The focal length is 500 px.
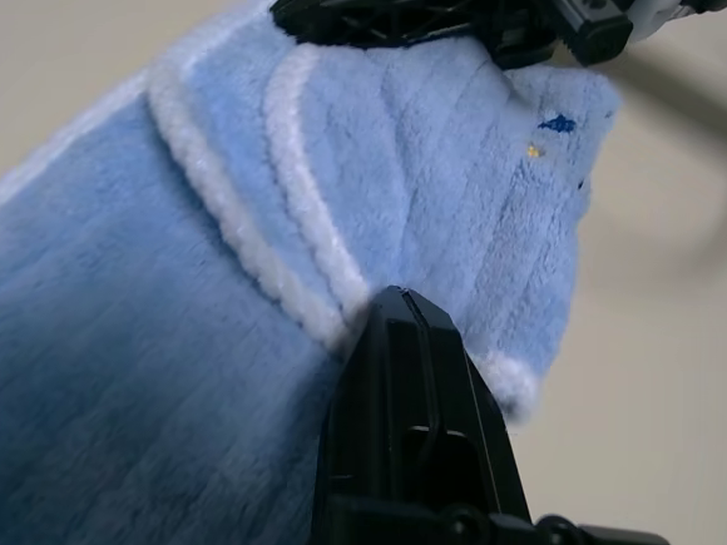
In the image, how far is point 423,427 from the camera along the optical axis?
0.08m

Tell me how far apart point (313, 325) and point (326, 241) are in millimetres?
23

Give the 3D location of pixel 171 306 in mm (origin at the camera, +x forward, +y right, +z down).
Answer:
(116, -45, 8)

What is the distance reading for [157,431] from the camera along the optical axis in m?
0.10

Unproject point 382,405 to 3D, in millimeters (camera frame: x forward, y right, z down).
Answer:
(82, 3, 22)

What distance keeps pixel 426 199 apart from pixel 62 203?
9.8 cm

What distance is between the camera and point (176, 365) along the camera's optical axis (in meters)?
0.11

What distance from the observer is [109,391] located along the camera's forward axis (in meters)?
0.10

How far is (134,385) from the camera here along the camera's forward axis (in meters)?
0.11

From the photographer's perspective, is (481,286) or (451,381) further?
(481,286)

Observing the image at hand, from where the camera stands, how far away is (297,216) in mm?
131

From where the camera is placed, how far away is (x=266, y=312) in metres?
0.12

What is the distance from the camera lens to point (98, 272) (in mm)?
117

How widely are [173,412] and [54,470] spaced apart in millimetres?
23

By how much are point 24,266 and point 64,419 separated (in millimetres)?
40

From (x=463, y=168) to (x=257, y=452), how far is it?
10.1 centimetres

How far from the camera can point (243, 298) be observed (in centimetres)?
12.1

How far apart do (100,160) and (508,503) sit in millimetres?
130

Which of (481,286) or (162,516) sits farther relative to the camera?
(481,286)

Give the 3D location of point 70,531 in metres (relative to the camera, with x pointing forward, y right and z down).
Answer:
(0.091, -0.054, 0.048)
